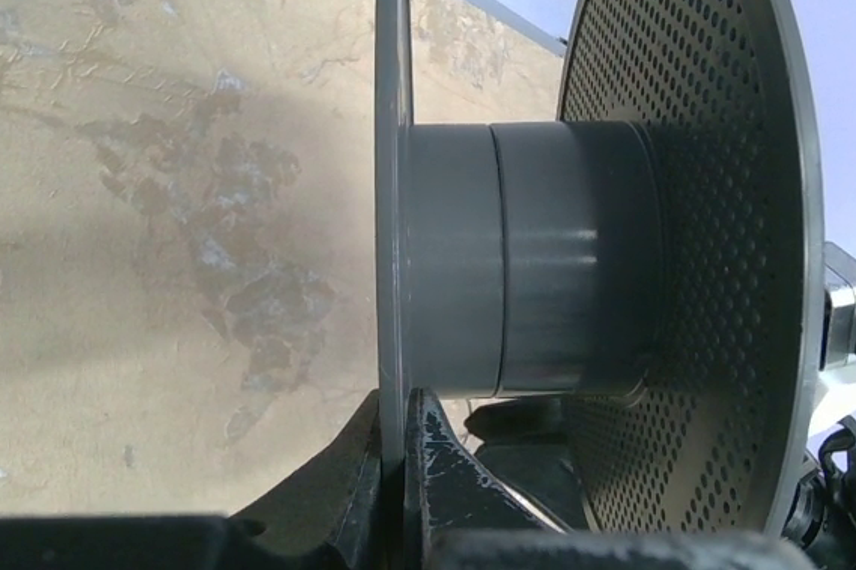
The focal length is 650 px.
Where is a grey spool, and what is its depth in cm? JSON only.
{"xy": [601, 238], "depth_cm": 15.9}
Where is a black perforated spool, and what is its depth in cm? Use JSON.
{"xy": [685, 51], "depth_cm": 14.4}
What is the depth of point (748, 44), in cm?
12.1
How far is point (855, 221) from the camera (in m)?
0.690
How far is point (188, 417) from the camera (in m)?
0.317
